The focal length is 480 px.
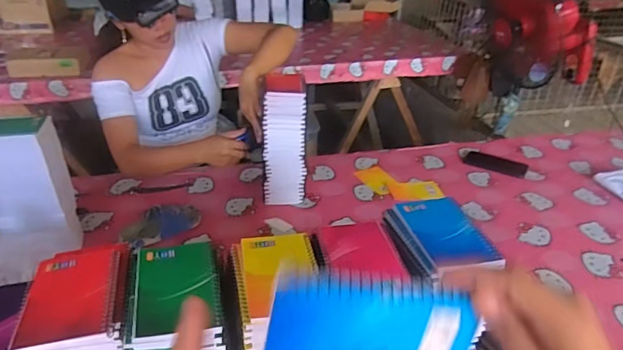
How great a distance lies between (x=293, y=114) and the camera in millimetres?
1047

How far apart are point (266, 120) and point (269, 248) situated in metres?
0.535

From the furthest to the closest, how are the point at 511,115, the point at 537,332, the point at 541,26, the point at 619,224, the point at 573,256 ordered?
the point at 511,115 → the point at 541,26 → the point at 619,224 → the point at 573,256 → the point at 537,332

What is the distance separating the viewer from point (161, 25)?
1.226 meters

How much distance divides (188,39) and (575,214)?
3.656ft

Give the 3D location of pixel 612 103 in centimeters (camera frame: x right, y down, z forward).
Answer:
(113.6, -27.1, 181.4)

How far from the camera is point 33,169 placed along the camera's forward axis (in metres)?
0.866

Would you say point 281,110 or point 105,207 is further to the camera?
point 105,207

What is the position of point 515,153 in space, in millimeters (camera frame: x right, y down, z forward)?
(614, -63, 1446)

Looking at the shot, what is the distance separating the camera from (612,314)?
853 mm

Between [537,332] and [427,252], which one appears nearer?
[537,332]

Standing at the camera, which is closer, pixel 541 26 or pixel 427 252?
pixel 427 252

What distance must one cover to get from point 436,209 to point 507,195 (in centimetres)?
70.6

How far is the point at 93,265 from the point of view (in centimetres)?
51.4

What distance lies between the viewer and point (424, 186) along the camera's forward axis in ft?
4.090

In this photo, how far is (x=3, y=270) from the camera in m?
0.743

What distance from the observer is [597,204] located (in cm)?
121.9

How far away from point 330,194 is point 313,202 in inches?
2.28

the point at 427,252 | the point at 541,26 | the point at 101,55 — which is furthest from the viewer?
the point at 541,26

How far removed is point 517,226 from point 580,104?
1156 millimetres

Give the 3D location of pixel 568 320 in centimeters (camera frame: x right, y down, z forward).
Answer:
(14.0, 7.9, 26.1)

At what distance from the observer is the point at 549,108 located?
214.8 cm

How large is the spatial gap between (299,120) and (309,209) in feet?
0.762
